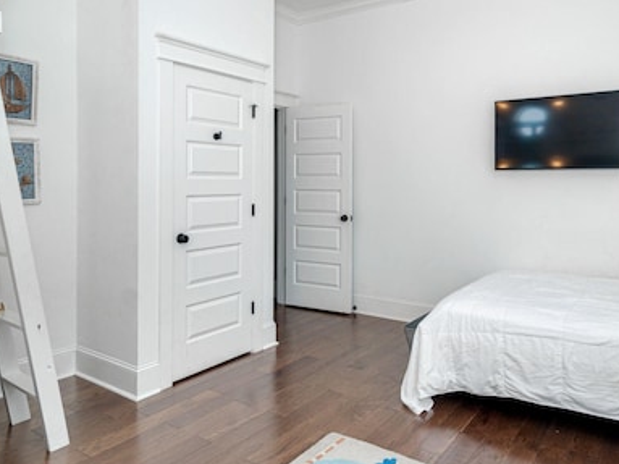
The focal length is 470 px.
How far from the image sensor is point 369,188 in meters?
4.61

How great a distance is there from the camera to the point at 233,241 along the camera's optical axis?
3.55 metres

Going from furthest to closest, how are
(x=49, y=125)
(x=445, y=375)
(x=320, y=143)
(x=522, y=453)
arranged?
1. (x=320, y=143)
2. (x=49, y=125)
3. (x=445, y=375)
4. (x=522, y=453)

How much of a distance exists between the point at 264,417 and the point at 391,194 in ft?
8.02

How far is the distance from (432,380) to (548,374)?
0.63 meters

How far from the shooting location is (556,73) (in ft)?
11.4

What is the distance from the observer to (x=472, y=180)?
398cm

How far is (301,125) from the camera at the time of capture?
190 inches

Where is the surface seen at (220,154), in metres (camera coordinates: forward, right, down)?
(3.40, -0.62, -0.57)

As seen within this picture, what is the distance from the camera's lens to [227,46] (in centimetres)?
335

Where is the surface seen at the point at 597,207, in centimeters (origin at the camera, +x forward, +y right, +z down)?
(341, 221, -19)

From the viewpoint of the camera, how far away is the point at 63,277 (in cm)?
338

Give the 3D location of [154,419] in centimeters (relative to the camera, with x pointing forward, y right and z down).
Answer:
(278, -83, 101)

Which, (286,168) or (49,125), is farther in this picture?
(286,168)

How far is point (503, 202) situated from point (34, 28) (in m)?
3.63

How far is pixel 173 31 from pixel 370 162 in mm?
2237

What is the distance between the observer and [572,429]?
2.50m

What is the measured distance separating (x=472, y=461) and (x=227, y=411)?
4.47ft

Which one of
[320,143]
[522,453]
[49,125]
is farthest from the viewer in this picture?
[320,143]

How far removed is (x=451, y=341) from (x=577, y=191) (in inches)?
69.6

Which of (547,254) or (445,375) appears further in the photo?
(547,254)

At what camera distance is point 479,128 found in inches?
154

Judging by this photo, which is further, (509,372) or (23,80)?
(23,80)
